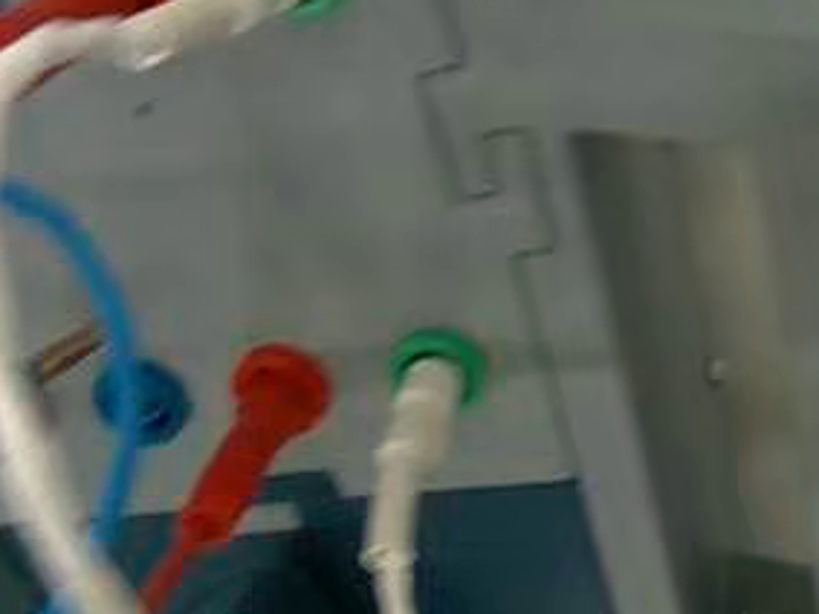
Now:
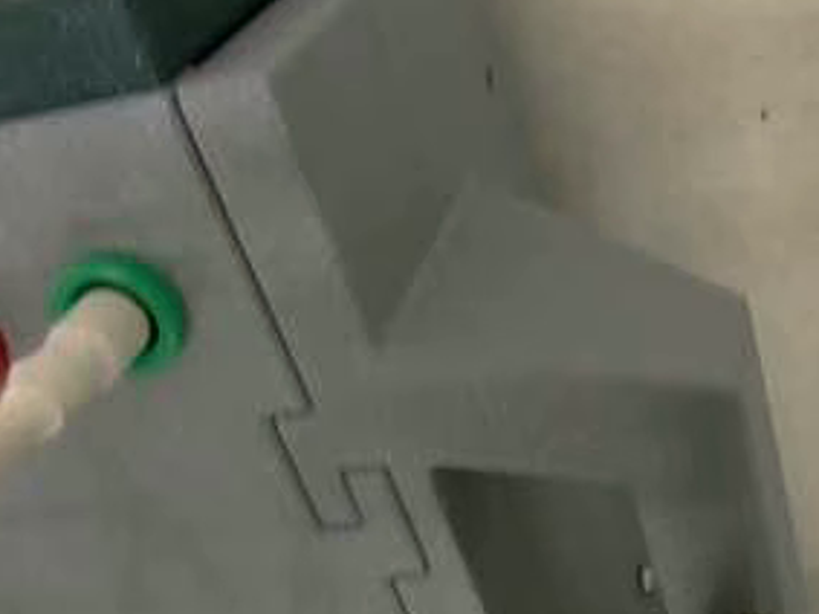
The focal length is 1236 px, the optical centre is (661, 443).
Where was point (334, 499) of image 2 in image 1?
[474, 166]
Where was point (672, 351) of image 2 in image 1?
[807, 19]
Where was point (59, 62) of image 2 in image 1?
out of view
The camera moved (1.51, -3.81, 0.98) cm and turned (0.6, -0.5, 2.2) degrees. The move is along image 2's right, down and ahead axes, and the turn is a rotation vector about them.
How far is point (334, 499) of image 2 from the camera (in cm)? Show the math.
In image 1: (474, 166)
Lens distortion: small
With the camera's turn undone = (474, 166) rotated by (-0.6, 0.5, -2.2) degrees = (475, 187)
Disparity in y = 187 - 499 = -312 px
Pixels from centre = 187 - 443 = -256 px
Depth = (focal length × move down - pixels from centre × move ahead) / disparity = (1236 × (-3.81) - (-256) × 0.98) / (-312) = (-4709.16 - (-250.88)) / (-312) = -4458.28 / (-312) = 14.3 cm
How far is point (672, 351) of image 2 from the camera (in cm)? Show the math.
In image 1: (807, 19)
Lens distortion: small
With the camera's turn undone = (807, 19) rotated by (-0.6, 0.5, -2.2) degrees = (801, 28)
Disparity in y = 28 - 351 = -323 px
Pixels from centre = 28 - 443 = -415 px
Depth = (focal length × move down - pixels from centre × move ahead) / disparity = (1236 × (-3.81) - (-415) × 0.98) / (-323) = (-4709.16 - (-406.7)) / (-323) = -4302.46 / (-323) = 13.3 cm
